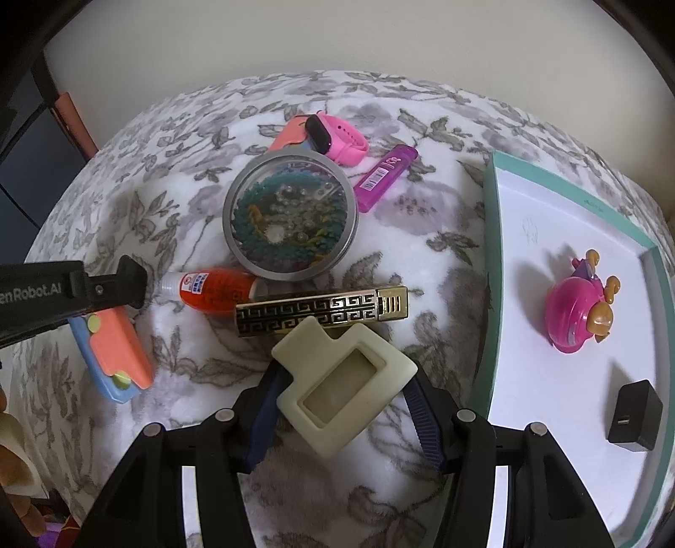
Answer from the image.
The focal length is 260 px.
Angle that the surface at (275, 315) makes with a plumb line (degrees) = 55
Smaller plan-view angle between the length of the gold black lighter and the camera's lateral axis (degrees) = 8
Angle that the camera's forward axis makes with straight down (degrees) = 29
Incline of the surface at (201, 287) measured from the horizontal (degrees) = 6
